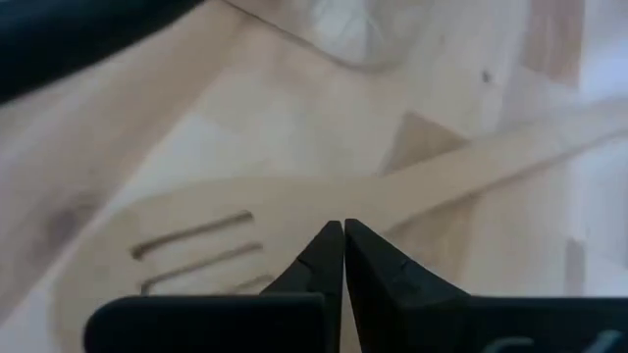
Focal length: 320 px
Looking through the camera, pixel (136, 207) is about 12 centimeters away.
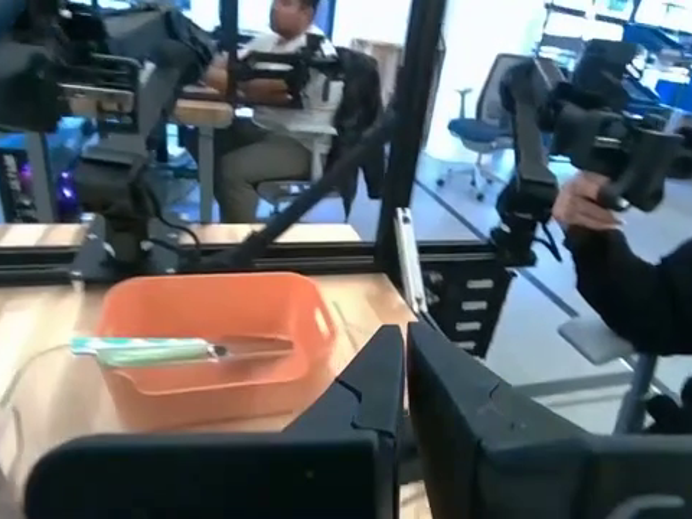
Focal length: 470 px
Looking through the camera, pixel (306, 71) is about 192 centimeters away.
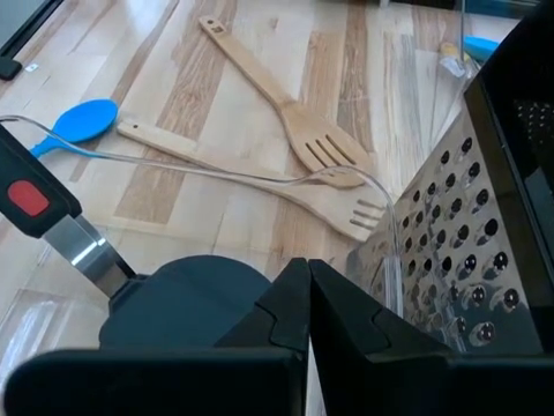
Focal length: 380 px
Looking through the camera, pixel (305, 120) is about 38 centimeters away.
